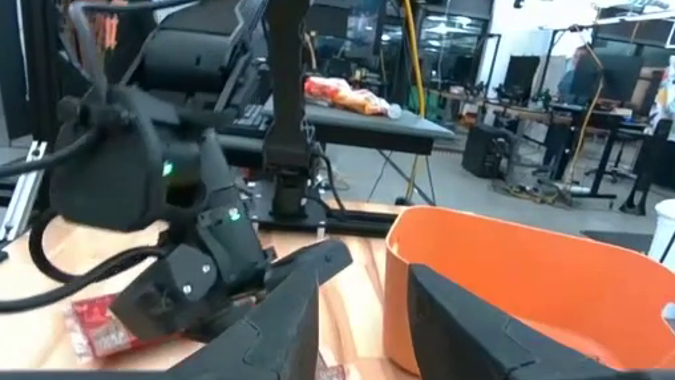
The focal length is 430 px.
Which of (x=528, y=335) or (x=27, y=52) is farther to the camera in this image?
(x=27, y=52)

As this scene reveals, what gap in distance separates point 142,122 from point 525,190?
4.401 meters

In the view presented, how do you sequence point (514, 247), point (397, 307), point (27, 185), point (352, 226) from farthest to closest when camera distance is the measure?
point (352, 226) → point (27, 185) → point (514, 247) → point (397, 307)

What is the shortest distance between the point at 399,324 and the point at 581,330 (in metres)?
0.237

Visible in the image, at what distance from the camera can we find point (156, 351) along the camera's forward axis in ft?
1.258

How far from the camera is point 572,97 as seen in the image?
4.057 metres

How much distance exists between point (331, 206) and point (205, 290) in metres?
0.532

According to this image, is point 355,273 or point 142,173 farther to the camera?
point 355,273

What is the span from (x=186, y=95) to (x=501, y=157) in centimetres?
466.9

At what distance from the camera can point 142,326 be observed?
0.263 metres

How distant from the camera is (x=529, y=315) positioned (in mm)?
505

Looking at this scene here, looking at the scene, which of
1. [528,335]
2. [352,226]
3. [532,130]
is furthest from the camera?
[532,130]

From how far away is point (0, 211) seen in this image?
59.6 centimetres

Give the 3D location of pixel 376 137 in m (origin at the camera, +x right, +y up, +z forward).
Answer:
(0.091, 0.121, 1.010)

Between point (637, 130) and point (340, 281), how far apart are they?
446.7 cm

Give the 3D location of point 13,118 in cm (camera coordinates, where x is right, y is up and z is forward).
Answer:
(-264.9, 58.1, 344.6)

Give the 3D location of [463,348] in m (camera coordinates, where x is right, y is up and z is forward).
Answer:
(0.021, -0.027, 0.073)

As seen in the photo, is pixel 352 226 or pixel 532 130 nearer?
pixel 352 226

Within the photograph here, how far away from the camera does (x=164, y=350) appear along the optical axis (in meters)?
0.385

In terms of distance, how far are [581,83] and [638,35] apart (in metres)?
1.273

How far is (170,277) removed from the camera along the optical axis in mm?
250

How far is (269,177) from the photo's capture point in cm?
68.6

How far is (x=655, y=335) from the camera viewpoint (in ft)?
1.351
